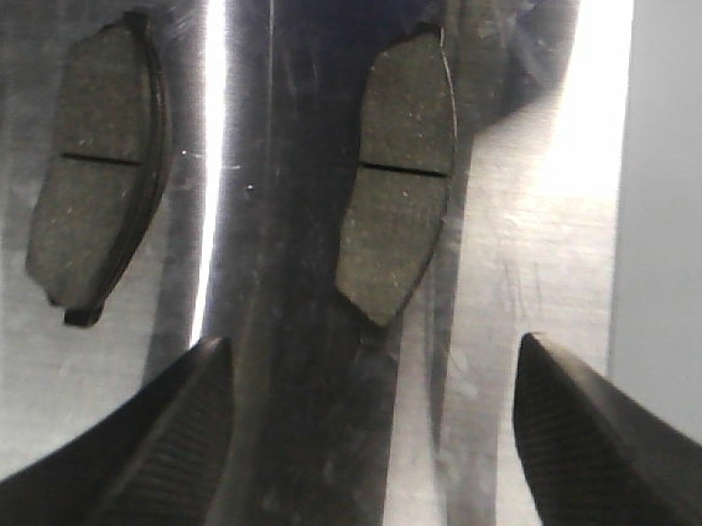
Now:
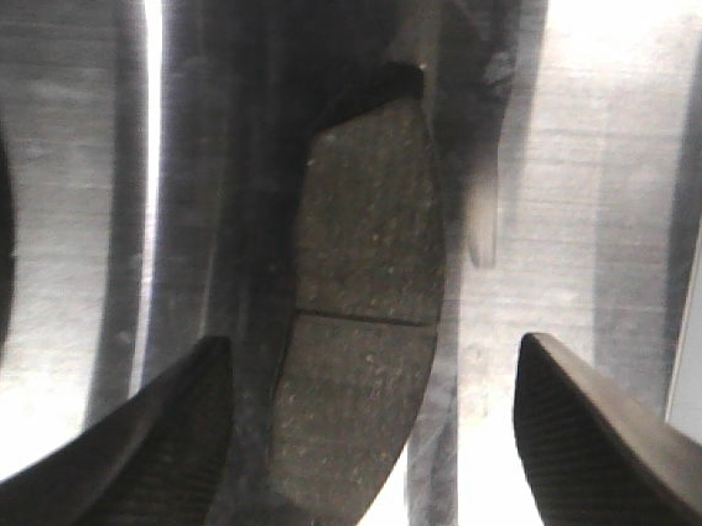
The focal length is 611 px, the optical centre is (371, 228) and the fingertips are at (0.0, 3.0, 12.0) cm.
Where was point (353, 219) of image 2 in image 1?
[397, 103]
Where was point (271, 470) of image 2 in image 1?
[336, 276]
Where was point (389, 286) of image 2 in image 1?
[418, 146]
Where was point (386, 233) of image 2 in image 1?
[417, 112]
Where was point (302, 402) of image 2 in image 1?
[360, 225]
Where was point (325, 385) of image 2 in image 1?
[375, 212]
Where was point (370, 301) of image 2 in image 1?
[406, 155]
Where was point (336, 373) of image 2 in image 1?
[383, 204]
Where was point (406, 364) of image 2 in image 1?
[429, 199]
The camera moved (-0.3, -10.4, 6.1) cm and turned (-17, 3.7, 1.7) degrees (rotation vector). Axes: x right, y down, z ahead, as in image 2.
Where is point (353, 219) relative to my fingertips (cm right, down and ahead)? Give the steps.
In image 1: (397, 103)
Lens distortion: small
Without the rotation = (397, 103) rotated by (17, -3.7, -1.7) degrees = (351, -105)
Shift in y = -105 − 219 = -324 px
Pixels from centre = -105 − 228 = -333 px
Depth = (focal length × move down − pixels from centre × move ahead) ÷ shift = (611 × (-10.4) − (-333) × 6.1) ÷ (-324) = (-6354.4 − (-2031.3)) ÷ (-324) = -4323.1 ÷ (-324) = 13.3 cm
Right of the camera = (x − centre x) × depth ÷ focal length = (353 − 371) × 13.3 ÷ 611 = -0.4 cm
Down from the camera = (y − centre y) × depth ÷ focal length = (219 − 228) × 13.3 ÷ 611 = -0.2 cm
From the fingertips = (right, down, depth) − fingertips = (-0.4, -0.2, 13.3) − (0.0, 3.0, 12.0) = (-0.4, -3.2, 1.3) cm
Would closing now pinch that exact spot? no
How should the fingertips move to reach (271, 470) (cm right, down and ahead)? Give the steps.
In image 1: (336, 276)
Lens distortion: small
Without the rotation = (336, 276) rotated by (17, -3.7, -1.7) degrees = (293, 94)
Shift in y = 94 − 470 = -376 px
Pixels from centre = 94 − 228 = -134 px
Depth = (focal length × move down − pixels from centre × move ahead) ÷ shift = (611 × (-10.4) − (-134) × 6.1) ÷ (-376) = (-6354.4 − (-817.4)) ÷ (-376) = -5537 ÷ (-376) = 14.7 cm
Right of the camera = (x − centre x) × depth ÷ focal length = (271 − 371) × 14.7 ÷ 611 = -2.4 cm
Down from the camera = (y − centre y) × depth ÷ focal length = (470 − 228) × 14.7 ÷ 611 = 5.8 cm
From the fingertips = (right, down, depth) − fingertips = (-2.4, 5.8, 14.7) − (0.0, 3.0, 12.0) = (-2.4, 2.8, 2.7) cm
Would closing now pinch that exact spot? no
